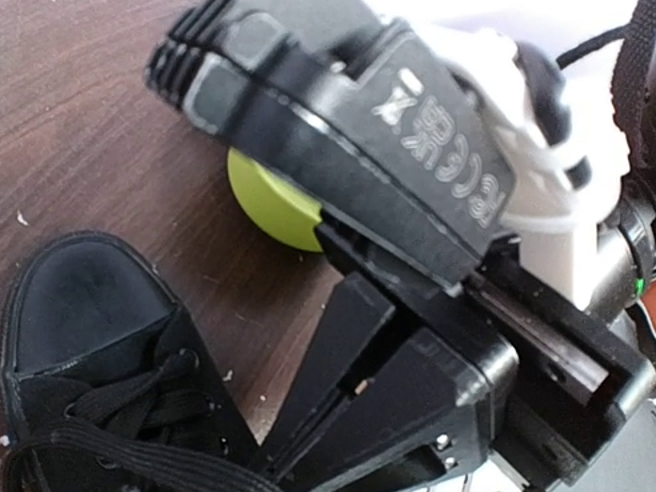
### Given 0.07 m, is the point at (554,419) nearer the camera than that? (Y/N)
N.

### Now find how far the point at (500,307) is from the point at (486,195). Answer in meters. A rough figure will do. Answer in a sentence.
The vector from the point at (486,195) to the point at (500,307) has a length of 0.05 m.

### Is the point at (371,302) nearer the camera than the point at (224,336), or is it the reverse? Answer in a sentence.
Of the point at (371,302) and the point at (224,336), the shallower in depth is the point at (371,302).

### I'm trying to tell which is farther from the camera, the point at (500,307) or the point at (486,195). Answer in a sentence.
Out of the point at (500,307) and the point at (486,195), the one further from the camera is the point at (500,307).

